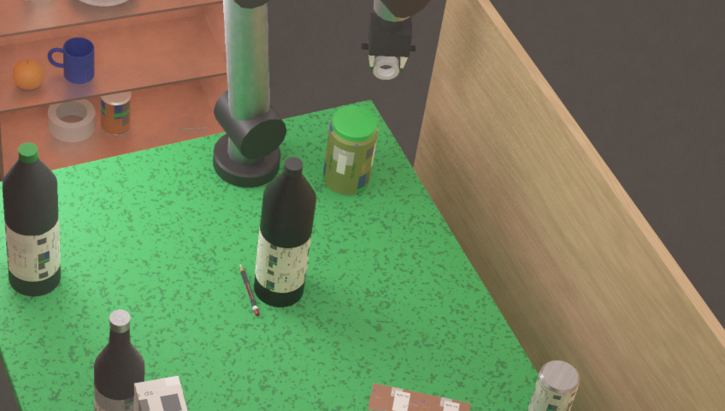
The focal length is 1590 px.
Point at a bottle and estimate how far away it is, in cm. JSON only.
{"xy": [285, 236], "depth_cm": 262.0}
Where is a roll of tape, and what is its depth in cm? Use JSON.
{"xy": [386, 73], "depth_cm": 301.2}
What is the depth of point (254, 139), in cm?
285.1
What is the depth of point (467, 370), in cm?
270.9
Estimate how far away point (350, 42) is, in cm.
426.8
